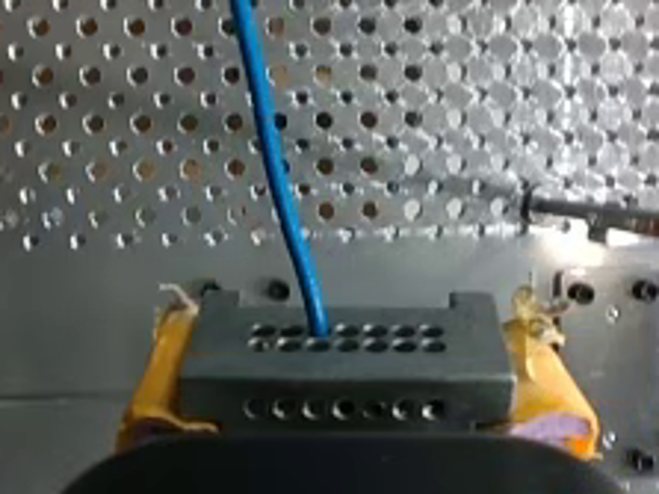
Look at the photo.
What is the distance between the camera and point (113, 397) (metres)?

0.404 metres

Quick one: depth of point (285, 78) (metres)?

0.395 metres

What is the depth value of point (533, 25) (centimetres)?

39.8 centimetres

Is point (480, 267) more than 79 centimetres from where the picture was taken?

no

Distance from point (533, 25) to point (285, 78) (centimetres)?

11.3 centimetres

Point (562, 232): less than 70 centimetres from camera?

yes

